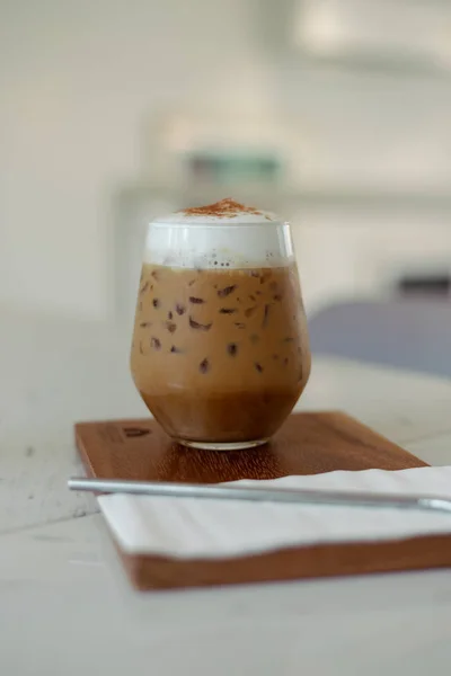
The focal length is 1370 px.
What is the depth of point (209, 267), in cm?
63.7
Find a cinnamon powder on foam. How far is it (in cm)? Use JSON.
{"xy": [223, 210], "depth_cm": 64.8}
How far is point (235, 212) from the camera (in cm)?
64.5
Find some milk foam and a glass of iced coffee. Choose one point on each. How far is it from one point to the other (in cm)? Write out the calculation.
Milk foam: pixel (219, 241), depth ≈ 63.6 cm
Glass of iced coffee: pixel (219, 326), depth ≈ 63.6 cm
Difference across the image ≈ 3.9 cm
Depth difference = 63.6 − 63.6 = 0.0 cm
Total distance = √(difference across the image² + depth difference²) = √(3.9² + 0.0²) = 3.9 cm
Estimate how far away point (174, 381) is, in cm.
63.9
